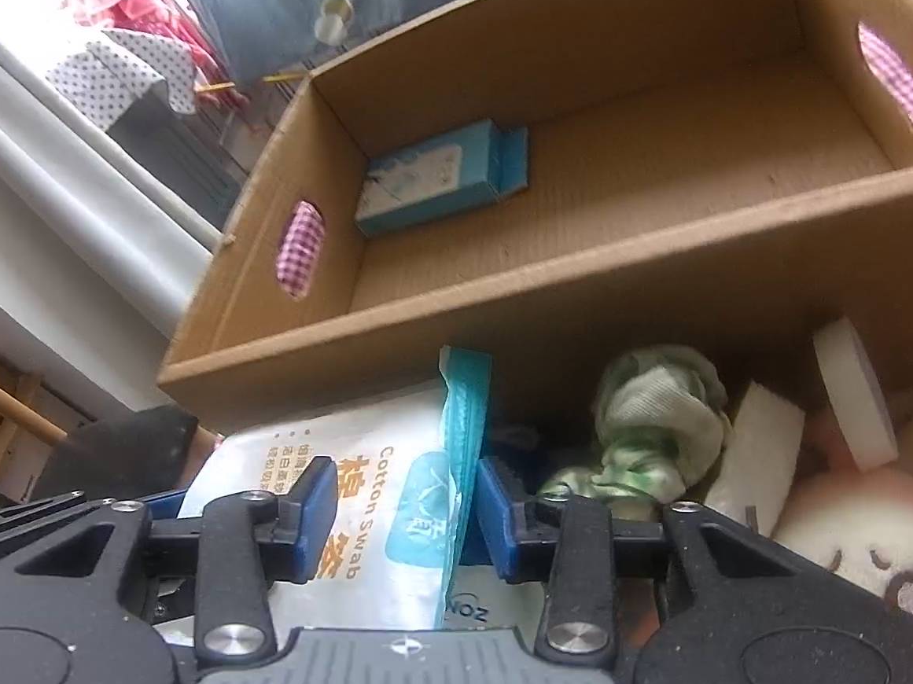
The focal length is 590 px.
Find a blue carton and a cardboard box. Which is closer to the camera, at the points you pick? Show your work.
Blue carton: pixel (470, 167), depth ≈ 38.7 cm
Cardboard box: pixel (732, 189), depth ≈ 28.3 cm
Compare the depths: 28.3 < 38.7
Answer: cardboard box
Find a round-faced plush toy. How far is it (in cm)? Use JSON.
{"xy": [881, 529], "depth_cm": 10.9}
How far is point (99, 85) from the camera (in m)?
1.210
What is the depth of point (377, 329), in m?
0.192
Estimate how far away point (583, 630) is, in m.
0.061
